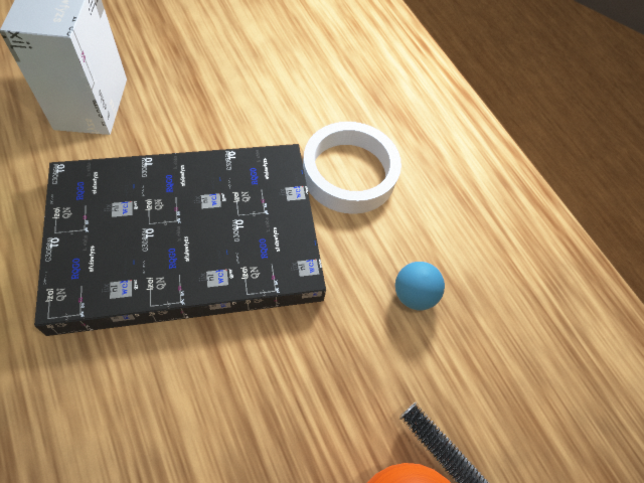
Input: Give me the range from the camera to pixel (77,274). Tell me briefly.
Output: Roughly 421 millimeters from the viewpoint.
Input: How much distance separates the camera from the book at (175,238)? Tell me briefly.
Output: Roughly 444 millimeters.
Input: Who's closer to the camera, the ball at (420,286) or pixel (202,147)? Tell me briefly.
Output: The ball at (420,286) is nearer.
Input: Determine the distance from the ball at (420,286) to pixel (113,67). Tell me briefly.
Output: approx 372 millimeters
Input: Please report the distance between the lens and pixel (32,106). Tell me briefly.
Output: Roughly 530 millimeters.
